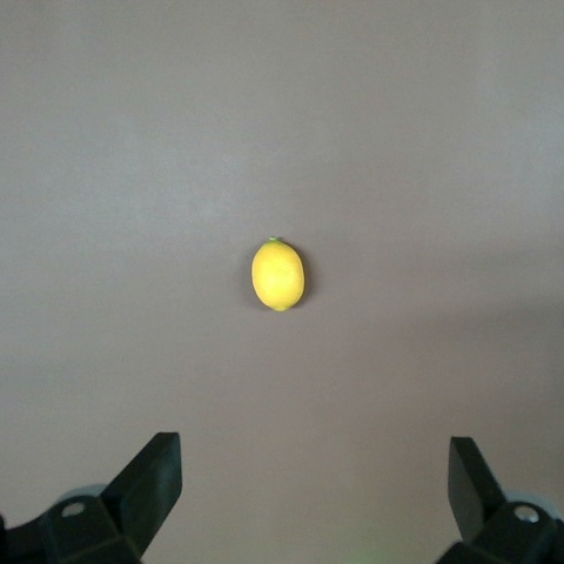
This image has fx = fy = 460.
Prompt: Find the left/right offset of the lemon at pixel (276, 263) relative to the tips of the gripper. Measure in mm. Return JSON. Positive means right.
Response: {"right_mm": -71}

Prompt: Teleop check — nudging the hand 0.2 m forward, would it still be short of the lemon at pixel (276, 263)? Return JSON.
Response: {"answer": true}

